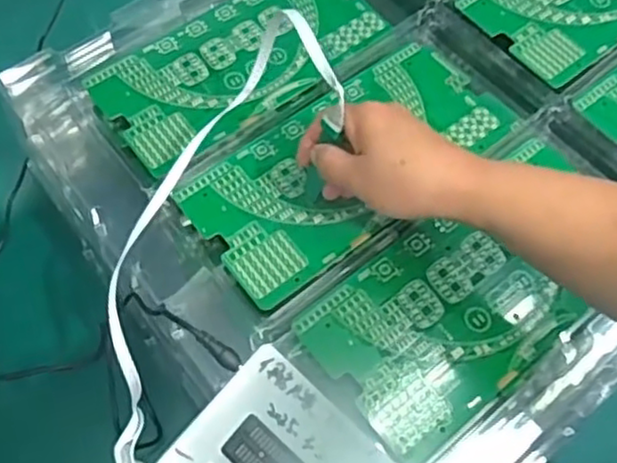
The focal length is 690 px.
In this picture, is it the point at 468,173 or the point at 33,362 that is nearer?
the point at 468,173

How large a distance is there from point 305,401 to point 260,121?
0.764 ft

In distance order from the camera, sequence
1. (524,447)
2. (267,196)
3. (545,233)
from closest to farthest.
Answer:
(545,233) → (524,447) → (267,196)

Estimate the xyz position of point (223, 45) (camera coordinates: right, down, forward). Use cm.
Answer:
(-7.0, -15.2, 55.4)

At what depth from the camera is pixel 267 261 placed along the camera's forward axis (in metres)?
0.476

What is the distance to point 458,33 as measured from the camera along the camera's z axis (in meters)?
0.568

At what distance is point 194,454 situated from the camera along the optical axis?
1.181ft

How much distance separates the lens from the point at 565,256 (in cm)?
36.8

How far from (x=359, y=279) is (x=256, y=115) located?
0.155 meters

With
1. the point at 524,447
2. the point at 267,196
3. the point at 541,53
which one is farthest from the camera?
the point at 541,53

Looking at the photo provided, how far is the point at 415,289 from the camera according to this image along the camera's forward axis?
0.466 metres

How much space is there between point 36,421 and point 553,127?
1.552 feet

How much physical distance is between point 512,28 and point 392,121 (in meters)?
0.214

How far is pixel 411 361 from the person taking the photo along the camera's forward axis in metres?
0.446

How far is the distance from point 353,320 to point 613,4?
13.79 inches

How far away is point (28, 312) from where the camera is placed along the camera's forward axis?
0.574 m

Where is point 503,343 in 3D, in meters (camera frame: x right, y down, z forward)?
(0.124, 0.071, 0.454)

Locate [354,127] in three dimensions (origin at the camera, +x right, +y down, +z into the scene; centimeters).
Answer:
(2.8, -6.4, 42.3)

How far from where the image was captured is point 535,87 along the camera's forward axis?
53.1 centimetres

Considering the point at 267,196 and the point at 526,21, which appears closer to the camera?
the point at 267,196

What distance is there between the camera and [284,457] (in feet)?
1.211

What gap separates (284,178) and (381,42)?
156 mm

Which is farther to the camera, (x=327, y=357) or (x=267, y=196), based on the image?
(x=267, y=196)
